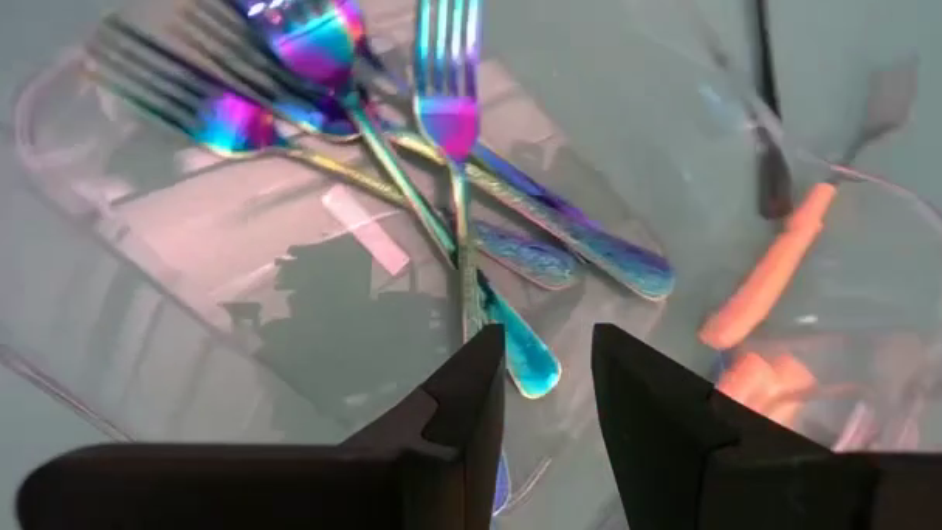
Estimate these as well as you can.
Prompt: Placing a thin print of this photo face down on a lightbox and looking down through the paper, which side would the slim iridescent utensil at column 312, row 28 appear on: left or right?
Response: Right.

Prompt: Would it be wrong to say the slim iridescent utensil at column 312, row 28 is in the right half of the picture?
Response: Yes.

